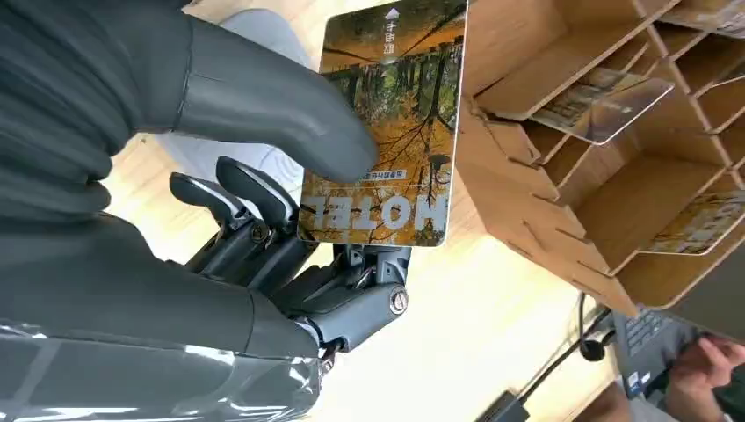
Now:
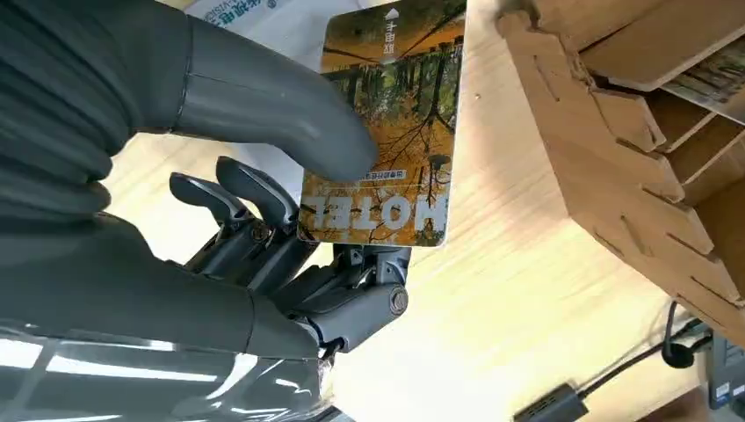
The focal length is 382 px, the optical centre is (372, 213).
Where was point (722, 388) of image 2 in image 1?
[632, 377]
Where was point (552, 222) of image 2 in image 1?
[475, 238]
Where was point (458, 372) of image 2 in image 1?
[410, 390]
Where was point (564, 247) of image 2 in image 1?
[487, 260]
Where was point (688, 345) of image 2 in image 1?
[599, 339]
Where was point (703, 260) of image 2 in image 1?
[581, 244]
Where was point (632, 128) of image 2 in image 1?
[517, 148]
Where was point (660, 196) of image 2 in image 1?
[544, 198]
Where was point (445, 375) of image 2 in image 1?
[399, 396]
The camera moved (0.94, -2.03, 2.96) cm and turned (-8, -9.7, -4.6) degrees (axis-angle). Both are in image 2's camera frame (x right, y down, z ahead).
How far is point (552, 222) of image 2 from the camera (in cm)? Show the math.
Same point in image 1: (475, 238)
Lens distortion: small
Corrected for the turn = (475, 238) rotated by (8, 9.7, 4.6) degrees = (548, 196)
Parallax in y = 196 - 222 = -26 px
Pixels from centre = 196 - 213 = -17 px
Depth = (focal length * move down - pixels from centre * move ahead) / parallax = (382 * (-2.03) - (-17) * 2.96) / (-26) = (-775.46 - (-50.32)) / (-26) = -725.14 / (-26) = 27.9 cm
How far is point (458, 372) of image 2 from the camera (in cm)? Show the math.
Same point in image 1: (410, 390)
Lens distortion: small
Corrected for the turn = (410, 390) rotated by (8, 9.7, 4.6) degrees = (461, 338)
Parallax in y = 338 - 372 = -34 px
Pixels from centre = 338 - 213 = 125 px
Depth = (focal length * move down - pixels from centre * move ahead) / parallax = (382 * (-2.03) - 125 * 2.96) / (-34) = (-775.46 - 370) / (-34) = -1145.46 / (-34) = 33.7 cm
